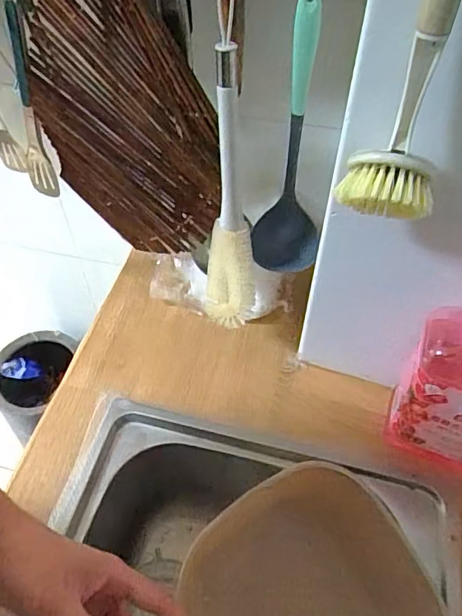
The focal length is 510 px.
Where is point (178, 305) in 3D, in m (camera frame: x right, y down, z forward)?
(-0.078, -0.004, 0.762)

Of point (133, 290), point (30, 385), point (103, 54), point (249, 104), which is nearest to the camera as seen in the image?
point (103, 54)

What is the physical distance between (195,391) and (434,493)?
306 millimetres

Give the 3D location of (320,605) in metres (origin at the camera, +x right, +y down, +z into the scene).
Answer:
(0.092, 0.307, 0.558)

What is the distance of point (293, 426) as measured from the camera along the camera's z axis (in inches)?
25.96

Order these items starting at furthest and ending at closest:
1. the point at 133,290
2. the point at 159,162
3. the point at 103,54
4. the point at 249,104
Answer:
the point at 133,290, the point at 249,104, the point at 159,162, the point at 103,54

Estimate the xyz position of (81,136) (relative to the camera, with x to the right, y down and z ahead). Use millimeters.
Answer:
(-163, -186, 541)

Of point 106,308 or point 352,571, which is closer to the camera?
point 352,571

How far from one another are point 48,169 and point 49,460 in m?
0.349

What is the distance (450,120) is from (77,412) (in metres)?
0.541

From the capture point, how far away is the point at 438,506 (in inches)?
23.16

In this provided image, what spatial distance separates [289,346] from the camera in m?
0.723

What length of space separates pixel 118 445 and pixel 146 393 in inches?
2.95

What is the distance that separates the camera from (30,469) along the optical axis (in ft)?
2.036

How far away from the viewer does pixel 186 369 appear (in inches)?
27.85

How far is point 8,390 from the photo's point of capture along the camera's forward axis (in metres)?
1.208

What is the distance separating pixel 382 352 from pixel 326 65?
1.182 ft

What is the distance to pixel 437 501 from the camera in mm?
591

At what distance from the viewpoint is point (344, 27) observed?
52.8 cm

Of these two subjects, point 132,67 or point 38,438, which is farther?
point 38,438

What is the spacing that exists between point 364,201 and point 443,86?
3.74 inches

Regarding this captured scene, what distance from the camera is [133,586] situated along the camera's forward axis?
1.324 ft

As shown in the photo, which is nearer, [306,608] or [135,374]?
[306,608]
